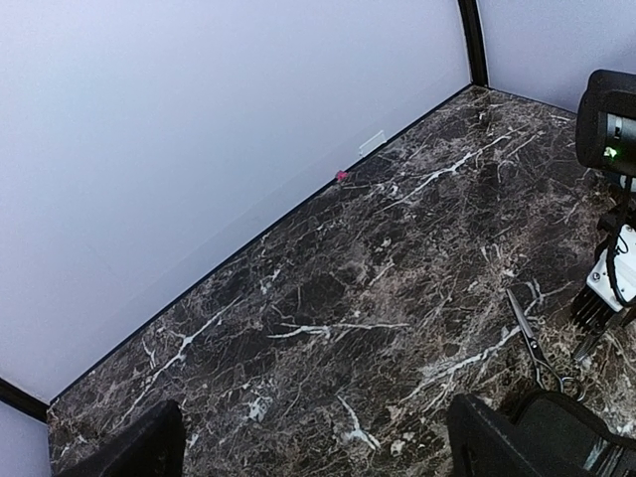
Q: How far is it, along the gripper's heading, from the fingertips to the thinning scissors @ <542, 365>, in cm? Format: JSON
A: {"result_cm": 12.8}
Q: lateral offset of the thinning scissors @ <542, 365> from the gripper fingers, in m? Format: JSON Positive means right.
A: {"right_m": 0.221}
